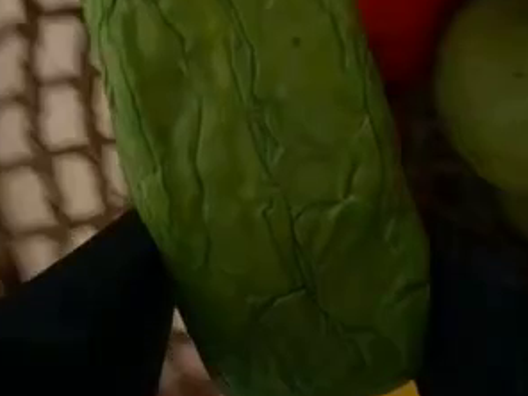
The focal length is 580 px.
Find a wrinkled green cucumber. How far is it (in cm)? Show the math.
Pixel: (240, 83)
Endpoints: (112, 120), (372, 54)
Apparent size = sqrt((372 - 112)^2 + (120 - 54)^2) = 268 px
Actual size: about 3.8 cm
Depth = focal length * actual size / apparent size = 580 * 3.8 / 268 = 8.2 cm
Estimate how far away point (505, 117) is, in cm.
15.7
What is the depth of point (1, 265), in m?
0.165
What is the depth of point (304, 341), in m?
0.084
